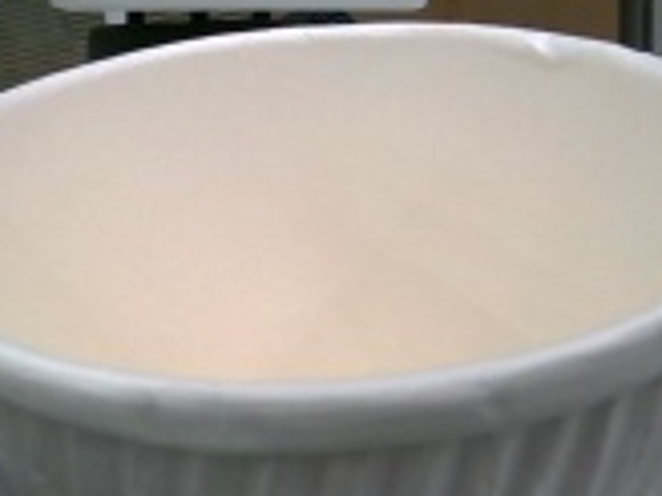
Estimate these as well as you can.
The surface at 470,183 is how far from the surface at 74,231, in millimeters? 44 mm
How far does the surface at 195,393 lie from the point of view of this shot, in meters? 0.050 m
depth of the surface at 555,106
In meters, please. 0.096 m
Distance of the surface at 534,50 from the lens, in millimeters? 97 mm
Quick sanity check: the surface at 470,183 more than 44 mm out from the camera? Yes
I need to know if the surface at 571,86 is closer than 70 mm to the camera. No
